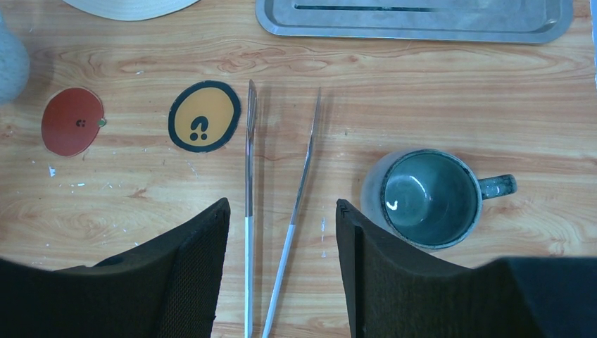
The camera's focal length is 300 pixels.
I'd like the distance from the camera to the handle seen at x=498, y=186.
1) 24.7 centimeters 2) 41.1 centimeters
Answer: 1
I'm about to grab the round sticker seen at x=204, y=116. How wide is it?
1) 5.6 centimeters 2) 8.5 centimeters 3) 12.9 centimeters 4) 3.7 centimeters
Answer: 2
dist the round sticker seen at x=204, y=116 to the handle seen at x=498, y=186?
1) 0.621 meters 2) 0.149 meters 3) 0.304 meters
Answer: 3
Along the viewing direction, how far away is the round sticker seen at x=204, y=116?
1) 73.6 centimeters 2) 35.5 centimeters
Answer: 2
